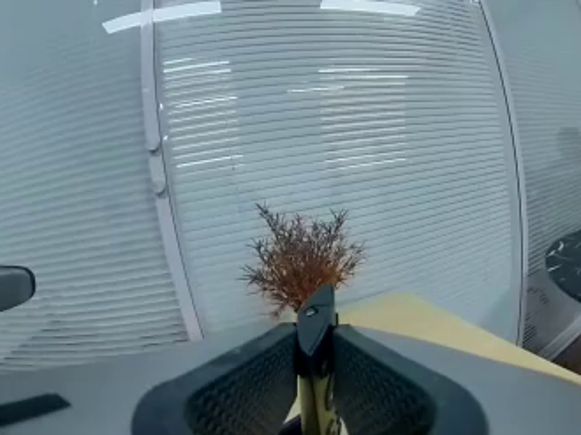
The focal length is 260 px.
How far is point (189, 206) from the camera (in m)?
0.580
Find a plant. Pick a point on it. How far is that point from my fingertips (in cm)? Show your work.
Where the fingertips would meet: pixel (304, 320), depth ≈ 10.7 cm
Plant: pixel (307, 254), depth ≈ 47.2 cm
Ahead = object depth - fingertip depth = 47.2 - 10.7 = 36.5 cm
Right of the fingertips ≈ -1.8 cm
Down from the fingertips ≈ 5.3 cm
Distance = sqrt(ahead^2 + right^2 + down^2) = sqrt(36.5^2 + (-1.8)^2 + 5.3^2) = 36.9 cm
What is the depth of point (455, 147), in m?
0.756
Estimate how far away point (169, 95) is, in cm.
56.2
